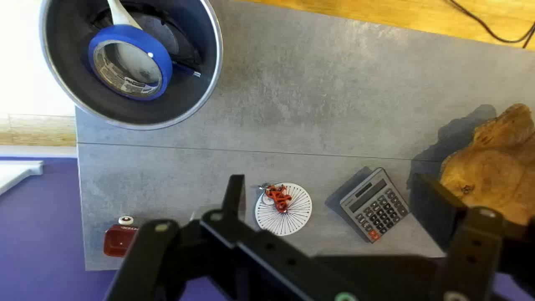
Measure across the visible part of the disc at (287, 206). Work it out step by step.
Real span ≈ 10.3 cm
Edge pixels: (259, 225), (308, 193)
Span in pixels = sqrt((308 - 259)^2 + (225 - 193)^2) = 59 px
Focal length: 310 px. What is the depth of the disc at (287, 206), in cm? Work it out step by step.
Depth = focal length * real span / span in pixels = 310 * 10.3 / 59 = 54.1 cm
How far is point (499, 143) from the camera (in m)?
0.59
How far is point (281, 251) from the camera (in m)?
0.09
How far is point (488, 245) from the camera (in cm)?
9.1
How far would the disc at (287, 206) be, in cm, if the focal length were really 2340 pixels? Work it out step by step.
Depth = focal length * real span / span in pixels = 2340 * 10.3 / 59 = 408.5 cm
